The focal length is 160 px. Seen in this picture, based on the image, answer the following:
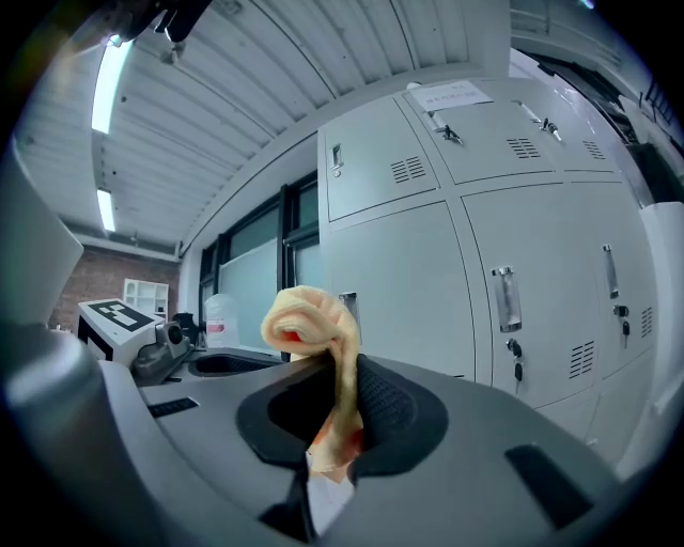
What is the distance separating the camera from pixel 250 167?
1.562 m

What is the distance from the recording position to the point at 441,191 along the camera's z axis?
27.1 cm

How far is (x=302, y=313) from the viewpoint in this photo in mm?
93

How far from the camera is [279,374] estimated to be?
0.070 meters

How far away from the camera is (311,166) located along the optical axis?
1.506 m

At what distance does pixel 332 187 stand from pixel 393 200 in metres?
0.176

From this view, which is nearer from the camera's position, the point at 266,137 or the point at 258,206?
the point at 266,137

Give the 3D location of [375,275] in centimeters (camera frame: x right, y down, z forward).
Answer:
(6.4, 0.0, 31.5)

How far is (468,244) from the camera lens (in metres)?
0.240

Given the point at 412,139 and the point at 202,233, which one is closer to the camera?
the point at 412,139

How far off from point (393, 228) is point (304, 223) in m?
1.562

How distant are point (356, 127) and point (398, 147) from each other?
0.632 feet

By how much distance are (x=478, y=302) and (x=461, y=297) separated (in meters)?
0.031

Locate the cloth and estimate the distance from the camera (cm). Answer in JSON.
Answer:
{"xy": [311, 315], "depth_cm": 9.3}

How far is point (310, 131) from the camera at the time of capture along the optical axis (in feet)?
3.908

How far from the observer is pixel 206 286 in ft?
8.859

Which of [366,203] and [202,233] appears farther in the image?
[202,233]

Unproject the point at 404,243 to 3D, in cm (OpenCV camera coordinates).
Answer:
(11.7, -6.2, 29.7)
